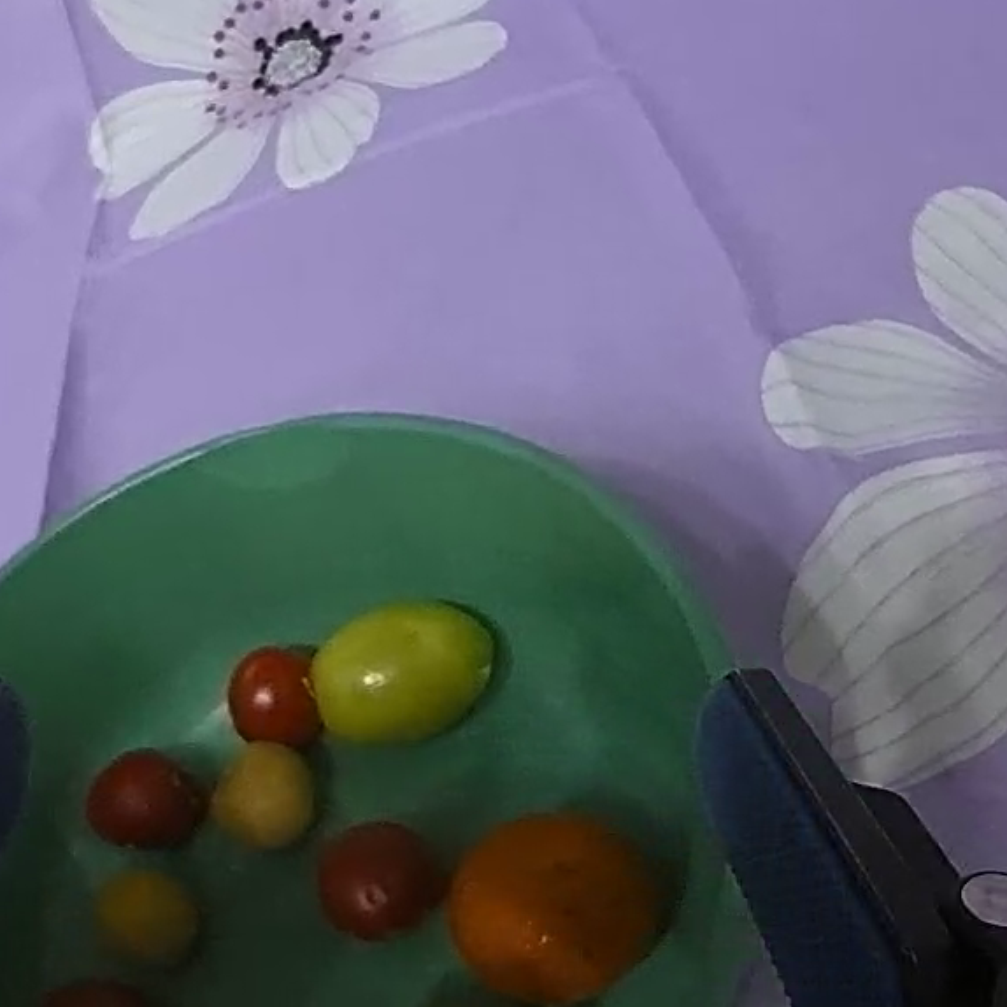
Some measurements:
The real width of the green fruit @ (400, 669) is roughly 4 centimeters.
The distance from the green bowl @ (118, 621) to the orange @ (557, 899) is 14 centimeters.
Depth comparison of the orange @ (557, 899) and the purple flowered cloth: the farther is the purple flowered cloth.
